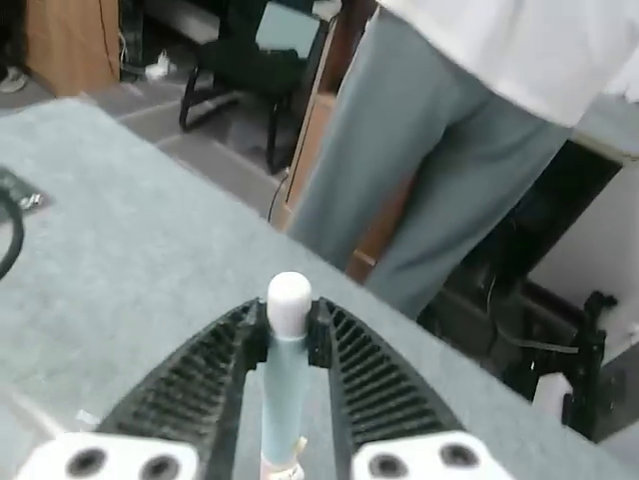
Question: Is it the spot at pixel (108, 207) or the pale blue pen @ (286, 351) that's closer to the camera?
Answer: pale blue pen @ (286, 351)

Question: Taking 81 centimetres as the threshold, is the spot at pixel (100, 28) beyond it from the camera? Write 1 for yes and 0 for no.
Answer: 1

